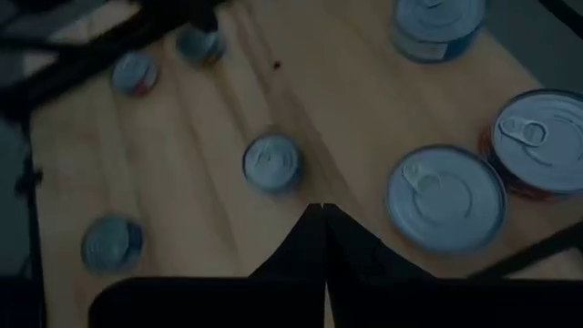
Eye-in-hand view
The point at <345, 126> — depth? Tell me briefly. Looks like 11.7 in.
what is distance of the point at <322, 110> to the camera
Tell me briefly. Around 12.2 in.
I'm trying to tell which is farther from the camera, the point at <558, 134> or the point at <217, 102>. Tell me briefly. Looks like the point at <217, 102>.
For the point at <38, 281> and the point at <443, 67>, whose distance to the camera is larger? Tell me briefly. The point at <38, 281> is more distant.
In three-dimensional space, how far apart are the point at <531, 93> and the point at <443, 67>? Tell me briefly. Around 3.2 in.
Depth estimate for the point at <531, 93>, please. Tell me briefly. That's 9.4 in.
